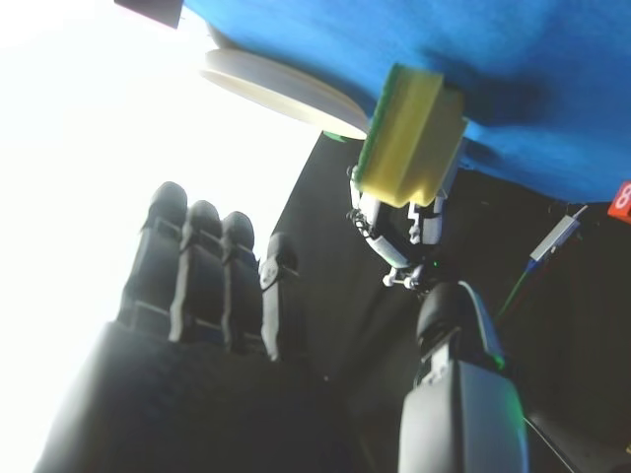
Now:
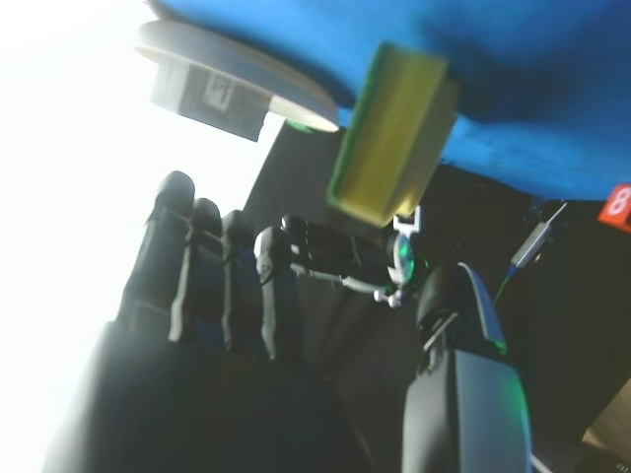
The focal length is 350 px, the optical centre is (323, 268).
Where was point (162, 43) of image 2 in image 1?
[222, 67]
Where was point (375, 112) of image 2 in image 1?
[389, 117]
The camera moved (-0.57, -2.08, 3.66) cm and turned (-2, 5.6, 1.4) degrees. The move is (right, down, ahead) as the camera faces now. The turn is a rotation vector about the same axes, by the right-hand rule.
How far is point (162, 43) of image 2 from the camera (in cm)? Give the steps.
Match in image 1: (222, 67)
Lens distortion: too large to triangulate
Depth by eye: about 19.8 cm
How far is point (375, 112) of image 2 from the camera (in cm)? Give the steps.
Match in image 1: (389, 117)
Lens distortion: small
With the camera's turn undone = (389, 117) rotated by (2, -5.6, -1.4) degrees = (351, 103)
Shift in x = 351 - 375 = -24 px
Pixels from centre = 351 - 323 = 28 px
Depth = (focal length * move right - pixels from centre * move ahead) / shift = (350 * (-0.57) - 28 * 3.66) / (-24) = (-199.5 - 102.48) / (-24) = -301.98 / (-24) = 12.6 cm
